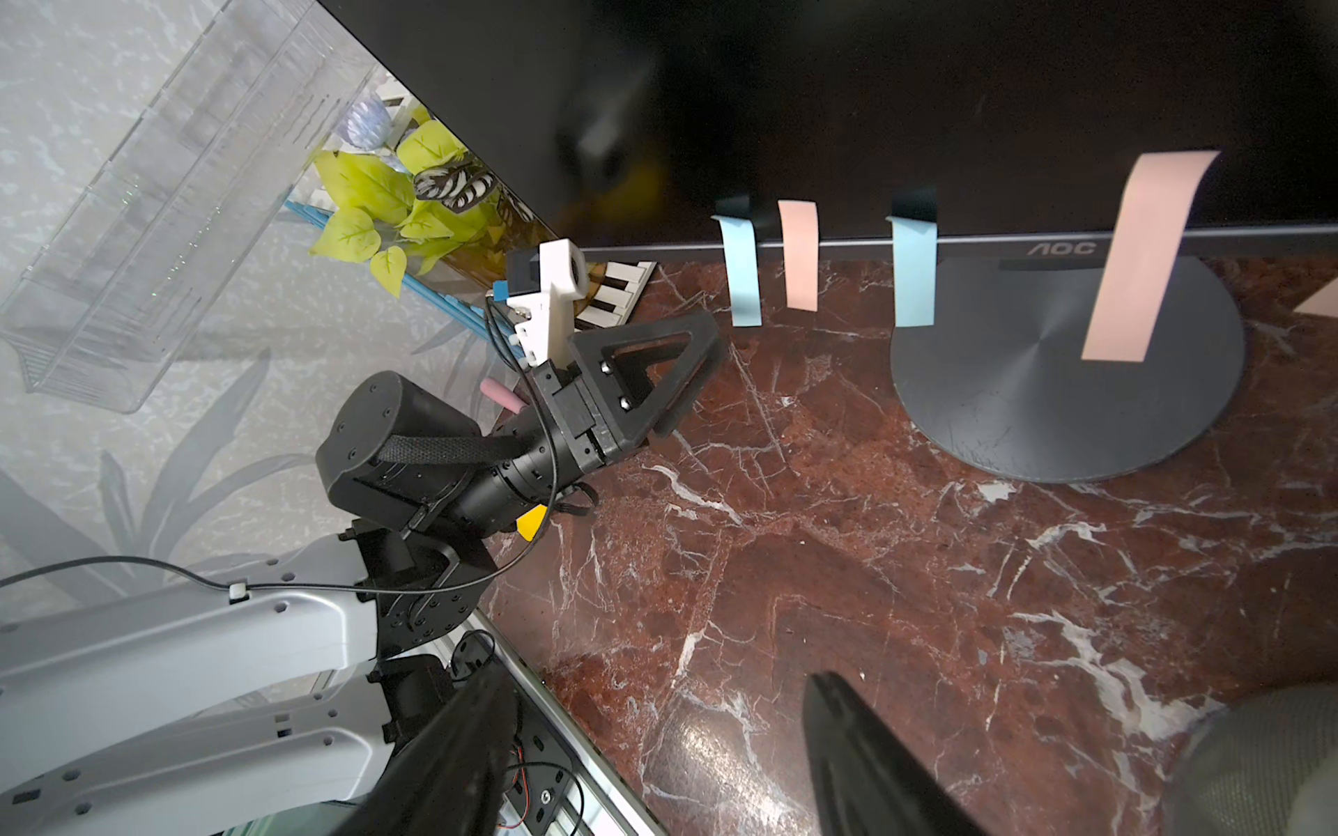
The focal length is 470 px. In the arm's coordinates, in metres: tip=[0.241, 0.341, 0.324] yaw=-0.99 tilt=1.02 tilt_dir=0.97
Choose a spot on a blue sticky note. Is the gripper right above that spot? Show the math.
Blue sticky note: at (736, 228)
Where the gripper would land: (881, 671)
Offset right in the image ≈ -0.011 m
Offset up in the image ≈ 0.220 m
Image right, in the arm's axes = (cos(yaw), sin(yaw)) = (cos(-0.99), sin(-0.99)) = (0.549, -0.836)
Image up, in the arm's axes = (-sin(yaw), cos(yaw)) = (0.836, 0.549)
Move = offset right · image right + offset up · image up = -0.011 · (0.549, -0.836) + 0.220 · (0.836, 0.549) = (0.178, 0.130) m
Goal = tip + move = (0.241, 0.341) + (0.178, 0.130) = (0.419, 0.471) m
Length of the move = √(0.178² + 0.130²) = 0.220 m
Lined up (within 0.02 m)? 0.220 ≥ 0.02, so no
